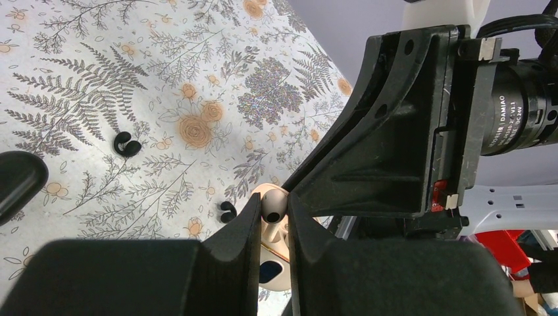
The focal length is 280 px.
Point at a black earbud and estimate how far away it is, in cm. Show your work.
Position in the image: (132, 147)
Opposite edges: (116, 136), (135, 154)
Apparent size = sqrt((135 - 116)**2 + (154 - 136)**2) = 26 px
True size ~ 2.7 cm
Depth = focal length * true size / apparent size = 280 * 2.7 / 26 = 29.1 cm
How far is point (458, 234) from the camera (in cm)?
36.7
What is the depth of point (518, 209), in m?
0.35
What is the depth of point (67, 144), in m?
0.27
